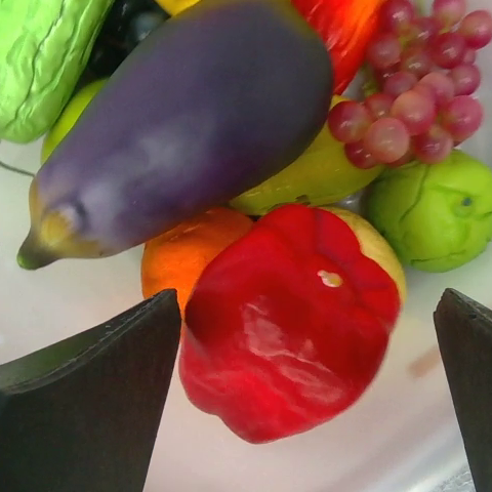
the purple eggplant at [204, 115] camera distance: 6.1 inches
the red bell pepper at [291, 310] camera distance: 5.3 inches
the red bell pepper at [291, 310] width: 3.1 inches
